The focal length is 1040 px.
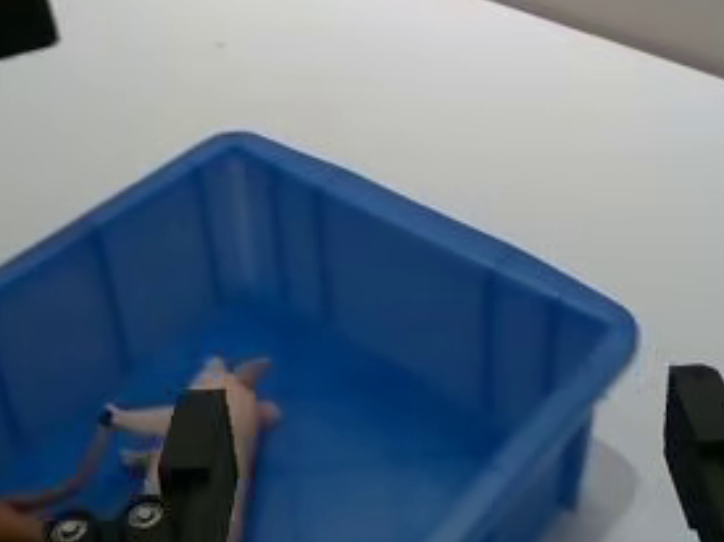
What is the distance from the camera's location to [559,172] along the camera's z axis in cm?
48.4

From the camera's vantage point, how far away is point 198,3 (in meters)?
0.619

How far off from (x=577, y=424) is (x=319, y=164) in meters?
0.139

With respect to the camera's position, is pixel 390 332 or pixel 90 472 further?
pixel 390 332

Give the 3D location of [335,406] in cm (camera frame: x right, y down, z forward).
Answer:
(-0.9, 4.7, 38.0)

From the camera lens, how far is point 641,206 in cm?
46.3

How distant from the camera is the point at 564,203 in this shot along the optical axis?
18.42 inches

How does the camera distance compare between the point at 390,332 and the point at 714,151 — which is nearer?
the point at 390,332

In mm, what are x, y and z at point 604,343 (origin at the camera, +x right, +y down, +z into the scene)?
(71, 21, 304)

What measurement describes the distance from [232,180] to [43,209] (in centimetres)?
13.2

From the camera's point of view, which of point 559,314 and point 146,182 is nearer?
point 559,314

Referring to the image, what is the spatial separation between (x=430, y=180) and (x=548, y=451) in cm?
22.4

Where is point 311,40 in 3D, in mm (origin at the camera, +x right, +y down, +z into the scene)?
(-28, -131, 582)

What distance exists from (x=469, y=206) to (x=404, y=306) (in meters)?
0.114

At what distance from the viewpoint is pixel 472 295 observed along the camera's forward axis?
13.53 inches

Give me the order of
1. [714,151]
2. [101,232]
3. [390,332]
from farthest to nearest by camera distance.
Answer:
[714,151]
[390,332]
[101,232]

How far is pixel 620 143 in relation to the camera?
0.497 metres

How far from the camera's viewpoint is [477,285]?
13.36 inches

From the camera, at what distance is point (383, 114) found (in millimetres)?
527

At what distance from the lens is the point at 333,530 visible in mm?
344

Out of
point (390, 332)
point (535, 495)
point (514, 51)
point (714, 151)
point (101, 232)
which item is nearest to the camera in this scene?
point (535, 495)

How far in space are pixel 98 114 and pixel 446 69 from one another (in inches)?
7.26

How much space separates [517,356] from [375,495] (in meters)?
0.066
